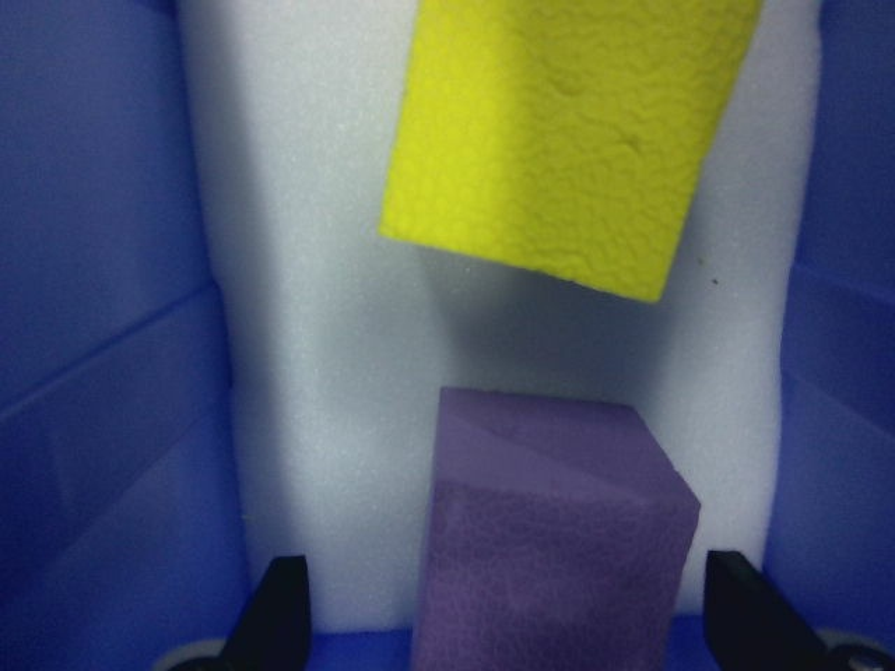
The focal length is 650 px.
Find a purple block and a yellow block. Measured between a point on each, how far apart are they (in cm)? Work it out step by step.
Purple block: at (554, 537), depth ≈ 14.6 cm
Yellow block: at (568, 141), depth ≈ 12.0 cm
Offset in the image plane ≈ 8.2 cm
Depth offset = 14.6 - 12.0 = 2.6 cm
Straight-line distance = sqrt(offset in the image plane^2 + depth offset^2) = sqrt(8.2^2 + 2.6^2) = 8.6 cm
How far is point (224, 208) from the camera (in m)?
0.184
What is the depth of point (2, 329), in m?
0.109
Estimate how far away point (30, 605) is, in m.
0.113
